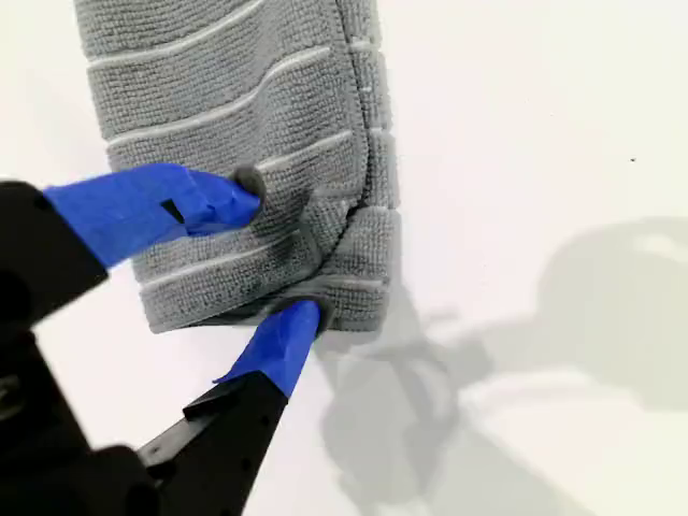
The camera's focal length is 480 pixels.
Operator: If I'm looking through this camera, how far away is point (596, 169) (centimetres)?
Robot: The camera is 13.7 centimetres from point (596, 169).
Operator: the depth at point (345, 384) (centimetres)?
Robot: I'd estimate 18.3 centimetres.
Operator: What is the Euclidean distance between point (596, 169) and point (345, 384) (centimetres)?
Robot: Estimated: 11.1 centimetres.
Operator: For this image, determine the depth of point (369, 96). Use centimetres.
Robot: About 14.7 centimetres from the camera.
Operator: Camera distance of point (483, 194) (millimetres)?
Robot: It's 150 millimetres away.
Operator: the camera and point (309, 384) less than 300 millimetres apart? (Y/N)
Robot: Y
